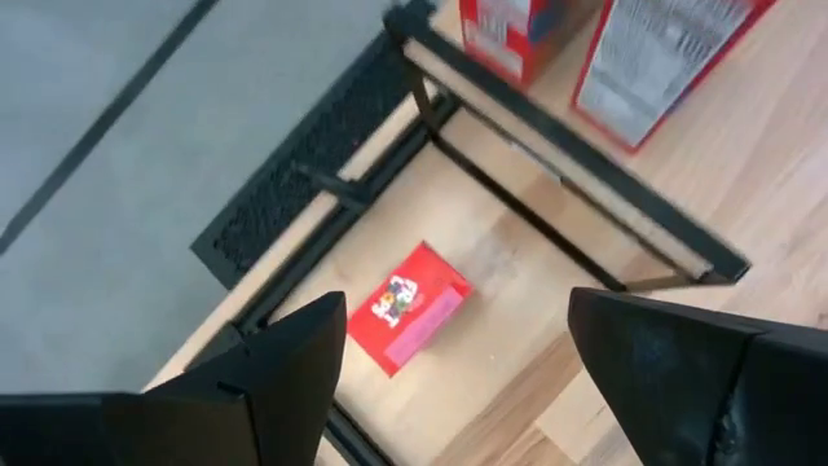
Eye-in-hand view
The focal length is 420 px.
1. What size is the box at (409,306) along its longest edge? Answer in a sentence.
My estimate is 6.8 cm.
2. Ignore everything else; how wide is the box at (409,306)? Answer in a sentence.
It measures about 4.0 cm.
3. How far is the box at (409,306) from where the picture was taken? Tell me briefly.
24.2 cm.
